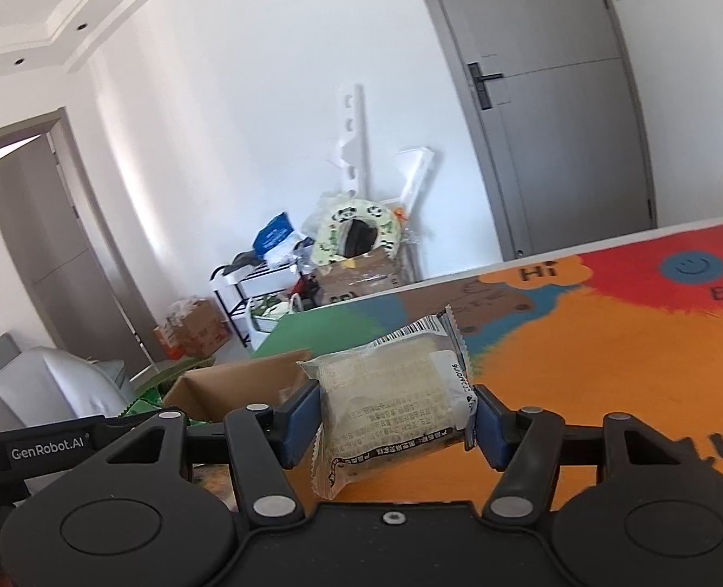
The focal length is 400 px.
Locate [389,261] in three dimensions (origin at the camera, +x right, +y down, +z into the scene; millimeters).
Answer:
(121, -140, 1769)

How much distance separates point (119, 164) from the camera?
2.28 metres

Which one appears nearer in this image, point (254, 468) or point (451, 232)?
point (254, 468)

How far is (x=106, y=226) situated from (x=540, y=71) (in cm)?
275.1

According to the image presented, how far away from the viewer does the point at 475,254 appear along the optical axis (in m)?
1.97

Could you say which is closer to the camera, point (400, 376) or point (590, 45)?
point (400, 376)

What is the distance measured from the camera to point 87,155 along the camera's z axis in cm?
220.4

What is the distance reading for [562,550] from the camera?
43 mm

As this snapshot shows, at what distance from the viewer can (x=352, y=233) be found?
178.0 cm

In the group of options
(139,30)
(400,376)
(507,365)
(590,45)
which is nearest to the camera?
(400,376)

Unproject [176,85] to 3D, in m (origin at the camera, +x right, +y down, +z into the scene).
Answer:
(-1.083, -1.184, 1.931)

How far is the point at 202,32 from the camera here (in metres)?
1.75

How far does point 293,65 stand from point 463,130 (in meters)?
0.89

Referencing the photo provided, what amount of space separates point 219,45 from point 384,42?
0.90 meters

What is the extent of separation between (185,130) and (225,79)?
1.314ft

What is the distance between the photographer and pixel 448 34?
1.51m

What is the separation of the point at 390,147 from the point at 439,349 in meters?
1.84

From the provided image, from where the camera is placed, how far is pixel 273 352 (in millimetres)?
588

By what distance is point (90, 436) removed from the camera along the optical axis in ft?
0.40

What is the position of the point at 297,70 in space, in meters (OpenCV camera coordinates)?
(-0.332, -1.090, 1.757)

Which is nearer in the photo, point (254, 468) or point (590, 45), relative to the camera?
point (254, 468)

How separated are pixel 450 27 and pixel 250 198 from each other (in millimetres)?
1363

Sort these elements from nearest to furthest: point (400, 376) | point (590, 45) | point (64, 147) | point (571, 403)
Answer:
point (400, 376) < point (571, 403) < point (590, 45) < point (64, 147)
